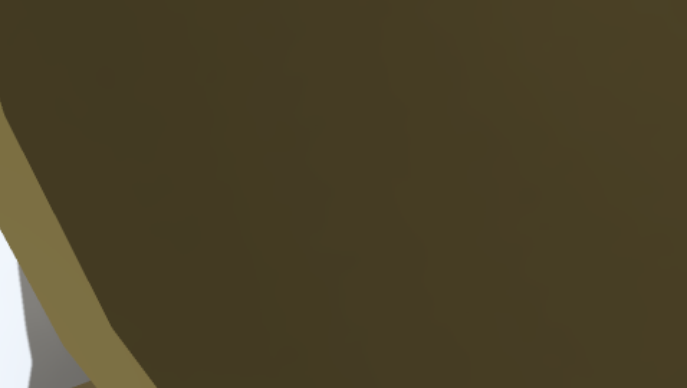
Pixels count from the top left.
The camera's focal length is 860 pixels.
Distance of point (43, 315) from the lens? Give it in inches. 4.5 in
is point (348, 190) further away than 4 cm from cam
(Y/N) Y
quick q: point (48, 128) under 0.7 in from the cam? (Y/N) N
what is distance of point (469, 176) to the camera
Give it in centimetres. 8.7 cm
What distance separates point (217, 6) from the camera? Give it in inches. 2.5 in
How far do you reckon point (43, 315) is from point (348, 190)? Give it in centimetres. 5.8 cm
